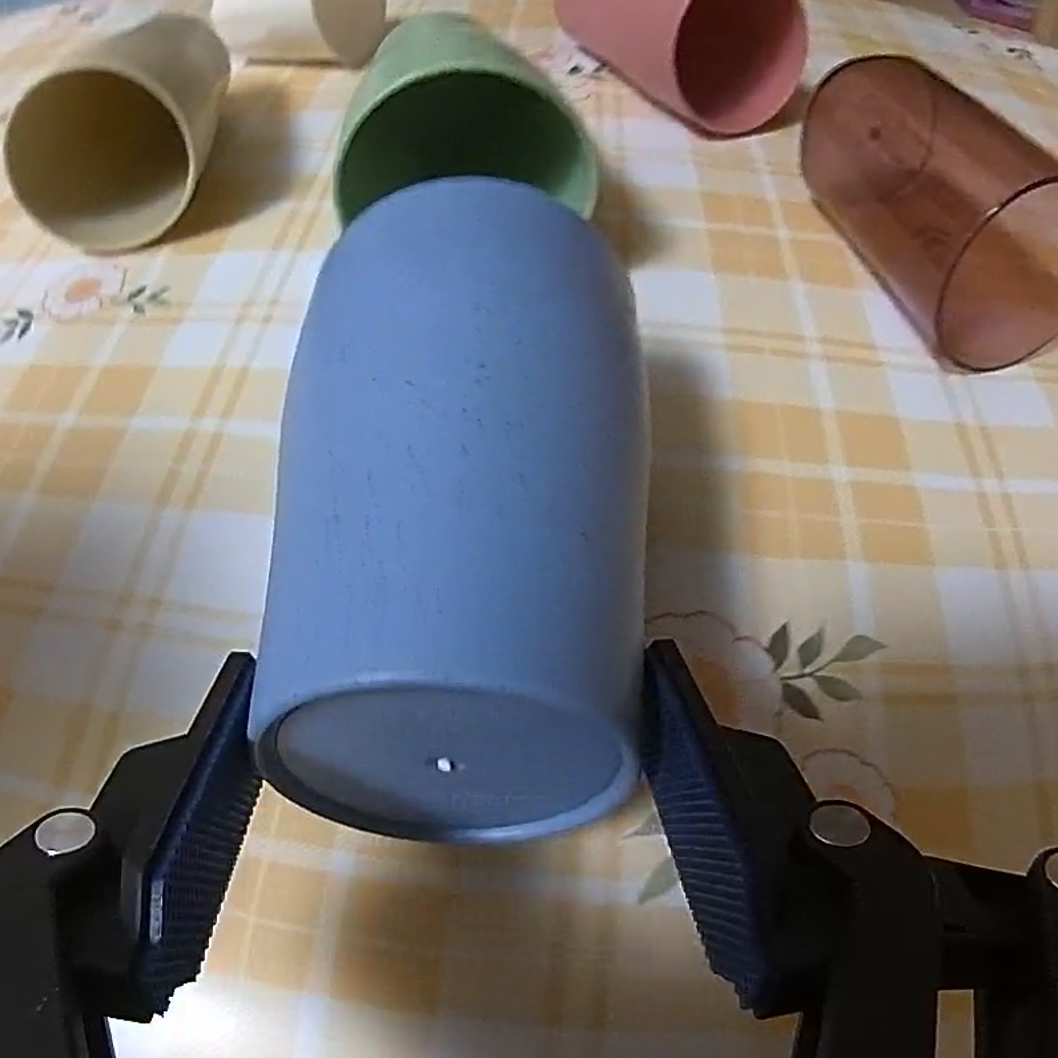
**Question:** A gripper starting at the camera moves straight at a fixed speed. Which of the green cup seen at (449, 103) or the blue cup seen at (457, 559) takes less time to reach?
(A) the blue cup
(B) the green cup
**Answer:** A

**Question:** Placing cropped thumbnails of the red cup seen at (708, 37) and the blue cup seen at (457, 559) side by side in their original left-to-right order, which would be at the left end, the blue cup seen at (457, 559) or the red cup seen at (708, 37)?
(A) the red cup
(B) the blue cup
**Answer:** B

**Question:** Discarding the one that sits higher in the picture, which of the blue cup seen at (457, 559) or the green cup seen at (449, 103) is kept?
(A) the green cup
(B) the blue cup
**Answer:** B

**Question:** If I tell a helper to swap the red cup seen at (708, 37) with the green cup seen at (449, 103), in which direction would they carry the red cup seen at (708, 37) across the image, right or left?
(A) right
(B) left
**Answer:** B

